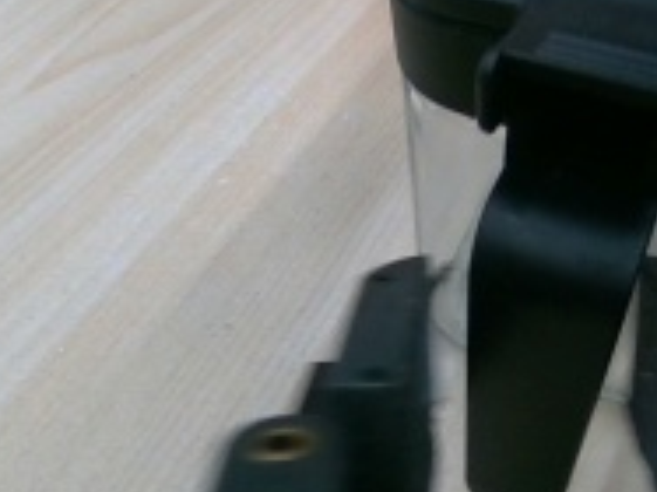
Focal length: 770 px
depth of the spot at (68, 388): 16.8 cm
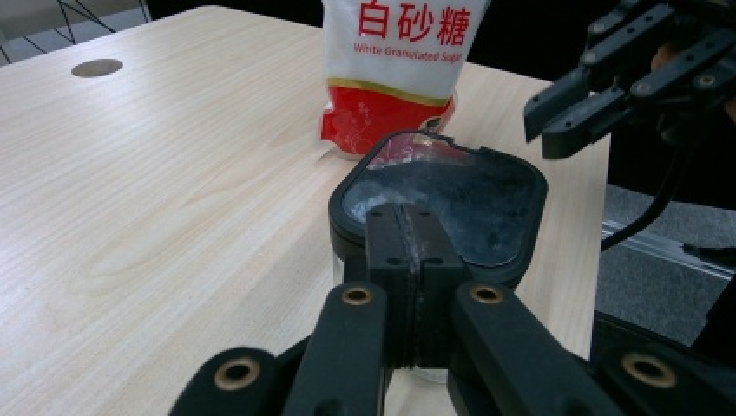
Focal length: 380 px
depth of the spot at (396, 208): 11.5 cm
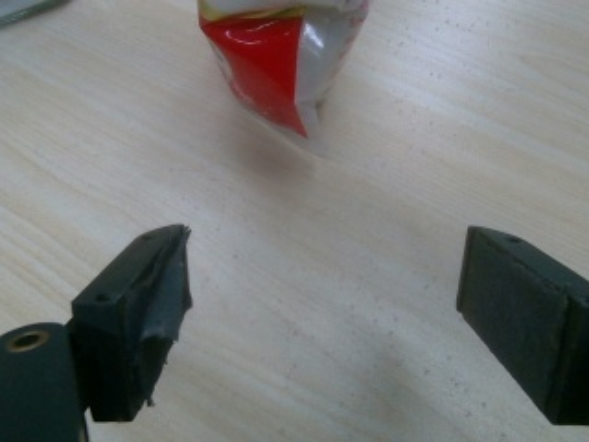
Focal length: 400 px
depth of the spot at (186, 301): 9.5 cm
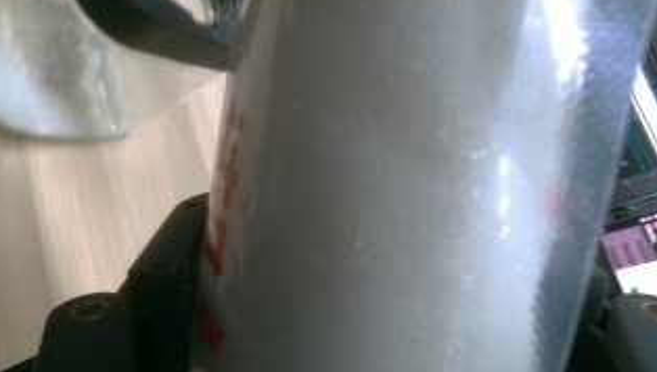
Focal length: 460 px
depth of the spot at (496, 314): 6.3 cm
